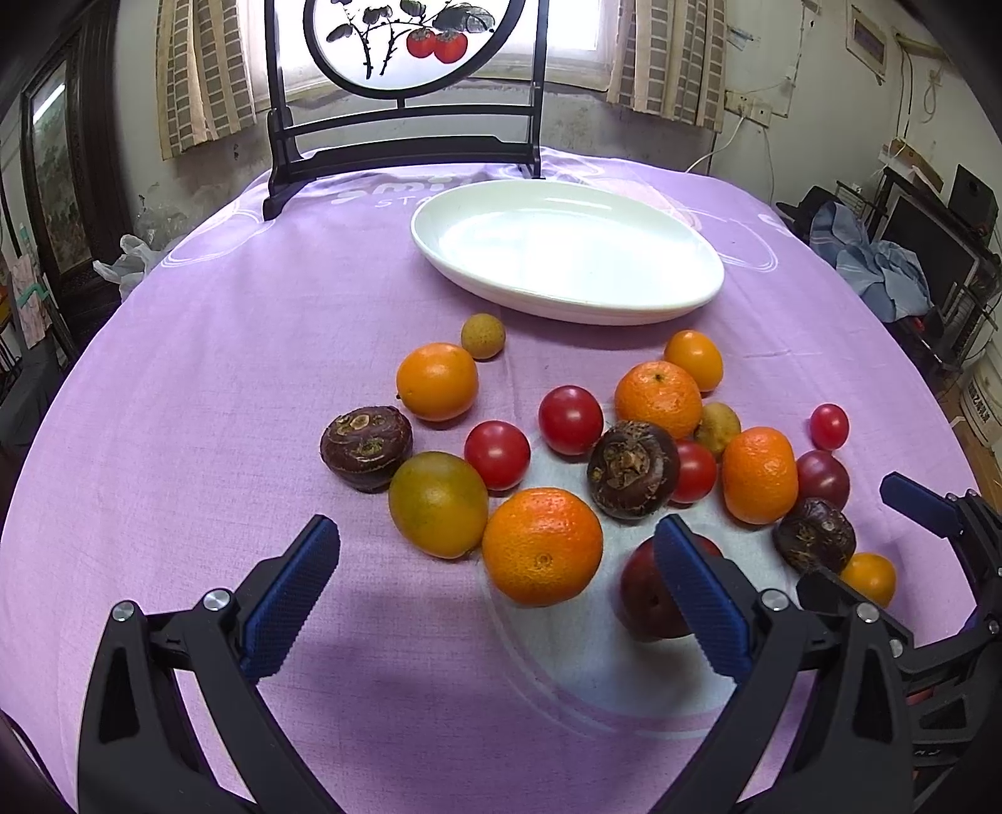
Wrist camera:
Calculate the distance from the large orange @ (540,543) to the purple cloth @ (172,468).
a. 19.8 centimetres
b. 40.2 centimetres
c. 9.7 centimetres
a. 19.8 centimetres
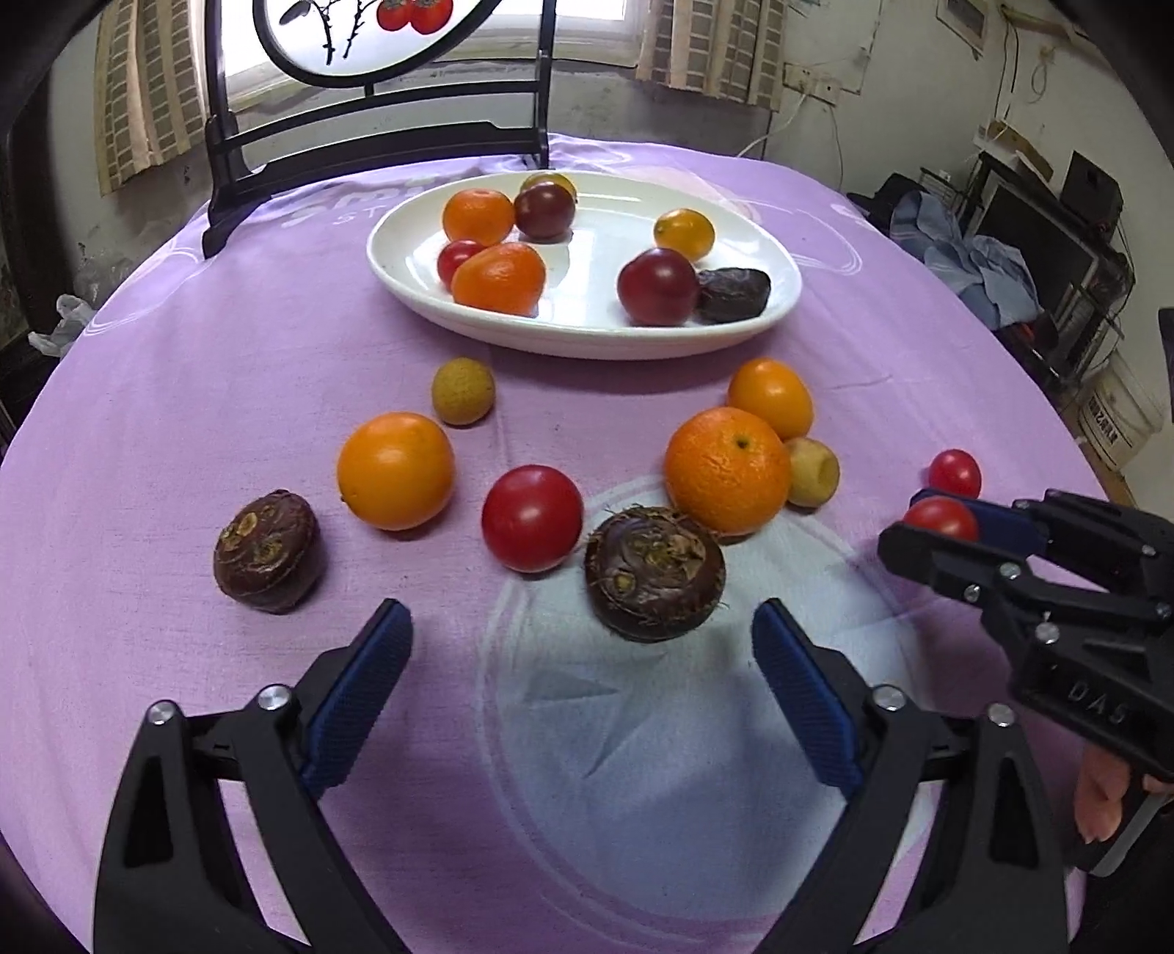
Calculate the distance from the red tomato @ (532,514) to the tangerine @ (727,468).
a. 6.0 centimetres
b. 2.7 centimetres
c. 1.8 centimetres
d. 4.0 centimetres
a. 6.0 centimetres
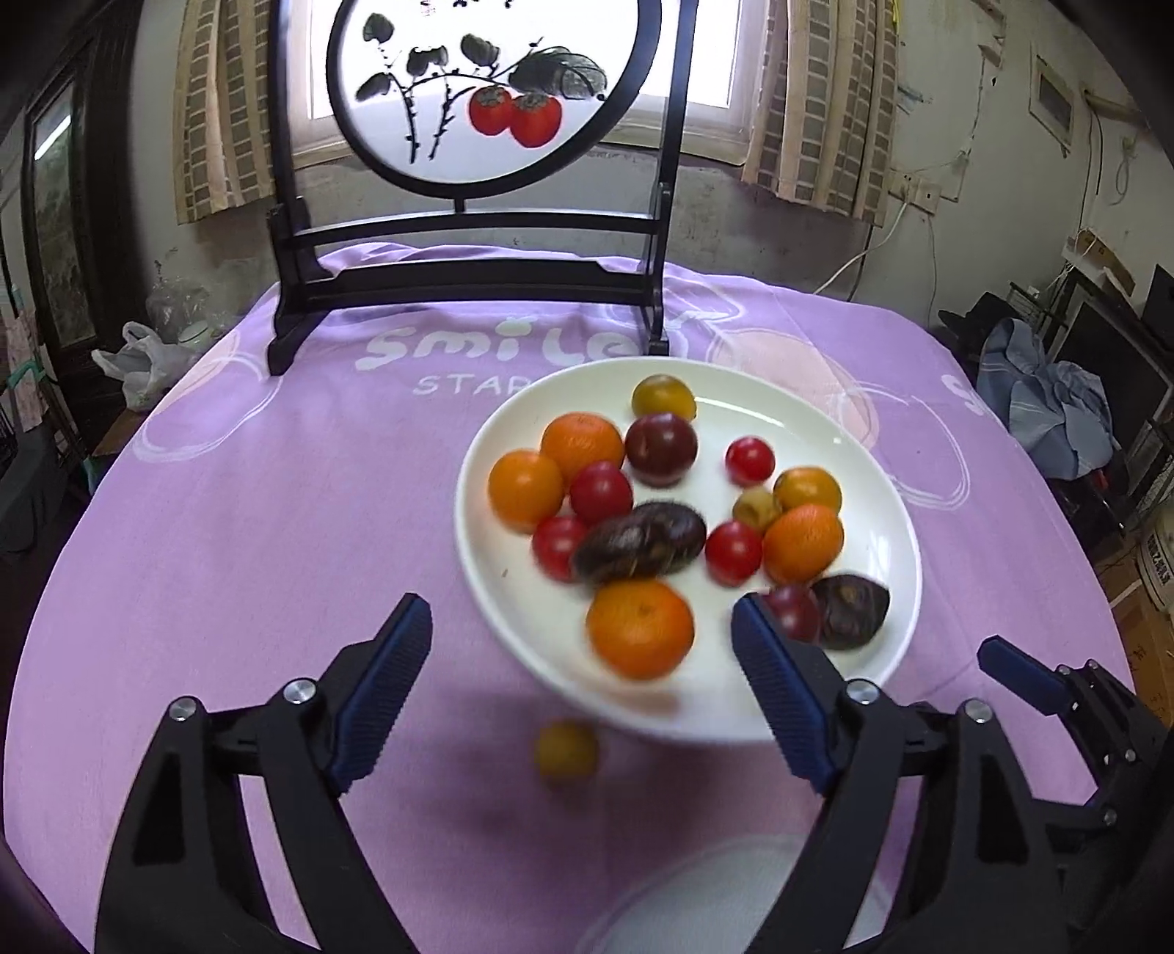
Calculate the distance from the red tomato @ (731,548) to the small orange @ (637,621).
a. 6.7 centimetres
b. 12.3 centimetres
a. 6.7 centimetres
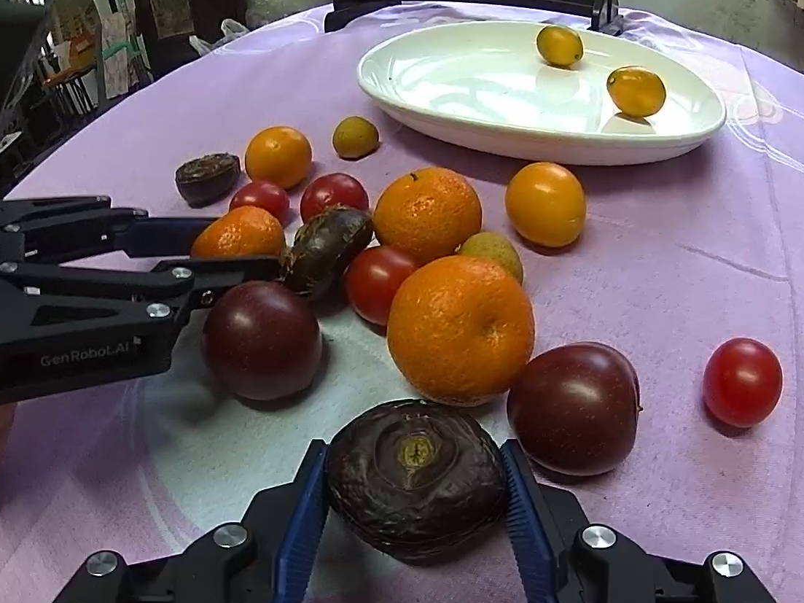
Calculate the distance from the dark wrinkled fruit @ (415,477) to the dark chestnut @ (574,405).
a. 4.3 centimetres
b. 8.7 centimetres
a. 4.3 centimetres
